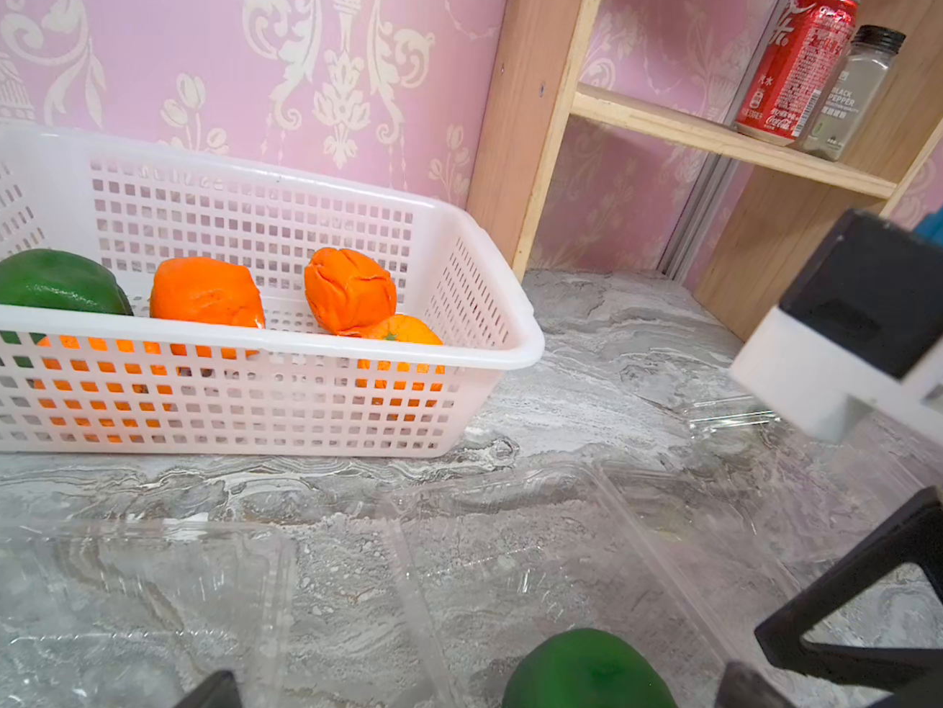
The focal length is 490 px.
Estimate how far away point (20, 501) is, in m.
0.247
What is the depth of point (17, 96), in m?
0.372
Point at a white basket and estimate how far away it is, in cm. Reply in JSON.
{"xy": [273, 387], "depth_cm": 25.3}
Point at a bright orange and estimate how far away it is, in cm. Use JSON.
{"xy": [350, 287], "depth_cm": 38.3}
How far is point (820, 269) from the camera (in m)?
0.110
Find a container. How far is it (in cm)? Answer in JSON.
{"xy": [810, 38], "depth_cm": 45.3}
